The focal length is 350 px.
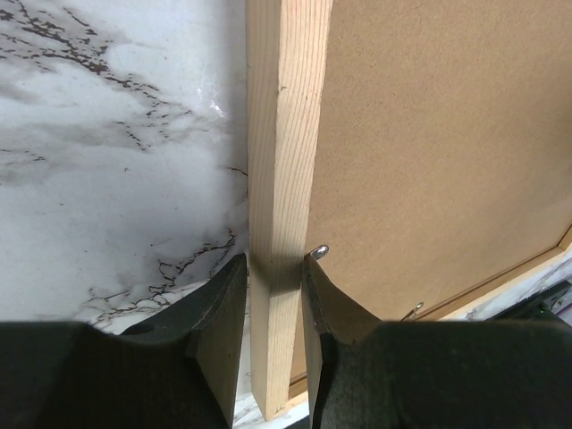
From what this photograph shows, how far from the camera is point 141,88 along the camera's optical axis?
3.72 inches

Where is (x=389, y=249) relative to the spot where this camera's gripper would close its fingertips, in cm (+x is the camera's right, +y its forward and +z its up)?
(6.4, 5.2, 0.1)

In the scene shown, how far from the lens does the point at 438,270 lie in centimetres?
25.2

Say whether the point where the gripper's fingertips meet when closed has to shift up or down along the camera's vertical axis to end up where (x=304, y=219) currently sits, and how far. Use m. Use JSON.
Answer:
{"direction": "up", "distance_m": 0.019}

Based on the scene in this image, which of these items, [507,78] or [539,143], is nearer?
[507,78]

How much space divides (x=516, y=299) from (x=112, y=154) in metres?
0.49

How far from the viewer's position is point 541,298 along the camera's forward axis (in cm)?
48.4

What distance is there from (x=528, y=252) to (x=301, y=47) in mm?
345

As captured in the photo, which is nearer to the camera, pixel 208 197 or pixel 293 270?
pixel 208 197

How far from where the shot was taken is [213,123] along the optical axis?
0.11 meters

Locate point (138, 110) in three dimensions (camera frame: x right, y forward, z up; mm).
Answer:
(-42, 98, 30)

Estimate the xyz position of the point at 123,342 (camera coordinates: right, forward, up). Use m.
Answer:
(-0.020, 0.041, -0.015)

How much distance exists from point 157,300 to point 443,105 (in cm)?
14.8

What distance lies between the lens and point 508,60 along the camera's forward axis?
160 mm

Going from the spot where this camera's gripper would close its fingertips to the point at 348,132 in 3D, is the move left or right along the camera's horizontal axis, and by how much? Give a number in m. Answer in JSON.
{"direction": "right", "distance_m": 0.029}

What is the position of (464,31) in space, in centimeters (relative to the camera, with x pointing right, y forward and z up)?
(6.9, 13.6, 7.3)

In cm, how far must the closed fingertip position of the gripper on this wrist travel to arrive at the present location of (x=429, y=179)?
9.3

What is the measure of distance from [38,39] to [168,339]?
7.3 cm

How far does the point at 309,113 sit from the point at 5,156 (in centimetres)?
8.2

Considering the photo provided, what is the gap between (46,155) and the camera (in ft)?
0.30

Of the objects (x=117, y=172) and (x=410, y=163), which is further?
(x=410, y=163)

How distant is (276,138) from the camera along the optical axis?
0.11m

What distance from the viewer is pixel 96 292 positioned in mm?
125

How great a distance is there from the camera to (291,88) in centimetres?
10.0

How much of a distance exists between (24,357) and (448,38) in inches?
6.16

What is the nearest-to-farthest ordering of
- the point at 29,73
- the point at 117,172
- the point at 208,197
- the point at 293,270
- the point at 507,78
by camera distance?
the point at 29,73, the point at 117,172, the point at 208,197, the point at 293,270, the point at 507,78

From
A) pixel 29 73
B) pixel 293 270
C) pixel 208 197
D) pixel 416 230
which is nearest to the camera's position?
pixel 29 73
